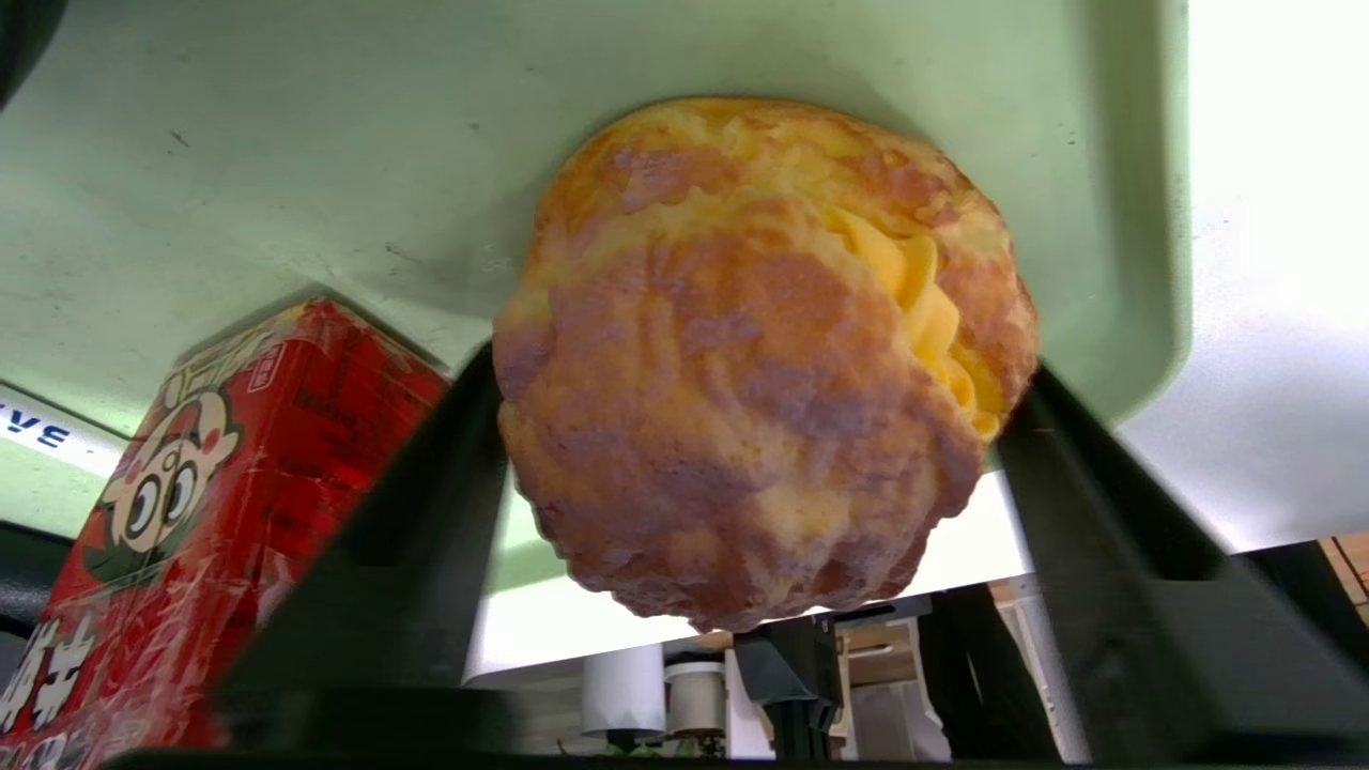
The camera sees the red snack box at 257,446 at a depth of 10.1 centimetres.
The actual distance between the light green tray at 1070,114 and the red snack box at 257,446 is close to 12.6 centimetres.
